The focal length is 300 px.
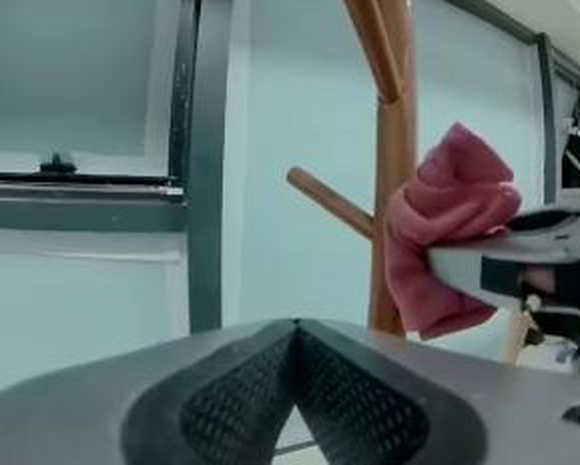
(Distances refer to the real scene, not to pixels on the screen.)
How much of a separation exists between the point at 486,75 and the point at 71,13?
1391 mm

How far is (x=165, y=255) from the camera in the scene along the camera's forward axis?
621 millimetres

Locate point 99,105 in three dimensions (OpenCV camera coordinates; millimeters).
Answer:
(-405, -254, 535)

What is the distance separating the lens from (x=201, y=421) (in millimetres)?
72

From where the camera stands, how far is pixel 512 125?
3.599 feet

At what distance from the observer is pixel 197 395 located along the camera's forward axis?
71 mm

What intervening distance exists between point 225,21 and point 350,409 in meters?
0.645

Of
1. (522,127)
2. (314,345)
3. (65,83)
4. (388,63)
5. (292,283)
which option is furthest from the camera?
(522,127)

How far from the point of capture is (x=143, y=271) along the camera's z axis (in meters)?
0.615

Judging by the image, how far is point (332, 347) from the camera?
94 millimetres

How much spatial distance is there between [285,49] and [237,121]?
0.228 m

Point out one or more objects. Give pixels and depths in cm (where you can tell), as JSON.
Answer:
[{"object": "cloth", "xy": [448, 227], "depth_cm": 16.7}, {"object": "pole", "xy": [390, 67], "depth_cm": 17.0}, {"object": "window", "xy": [51, 67]}]

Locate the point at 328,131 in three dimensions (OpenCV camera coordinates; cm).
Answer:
(10.0, -26.2, 75.0)

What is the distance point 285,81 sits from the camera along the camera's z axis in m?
0.676

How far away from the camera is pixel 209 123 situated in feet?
1.762

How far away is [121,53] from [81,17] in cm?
13.0

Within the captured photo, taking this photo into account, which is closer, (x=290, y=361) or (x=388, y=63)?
(x=290, y=361)

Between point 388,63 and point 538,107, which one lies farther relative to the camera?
point 538,107
